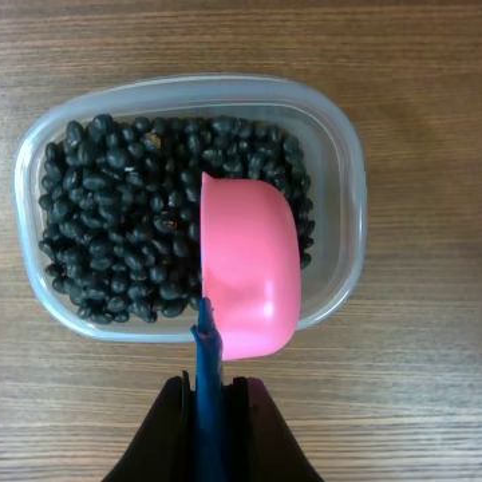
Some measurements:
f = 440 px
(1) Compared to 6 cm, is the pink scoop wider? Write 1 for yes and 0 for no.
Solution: 0
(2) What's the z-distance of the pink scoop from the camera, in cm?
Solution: 14.9 cm
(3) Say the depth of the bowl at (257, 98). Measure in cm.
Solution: 18.8 cm
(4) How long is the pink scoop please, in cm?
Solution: 6.5 cm
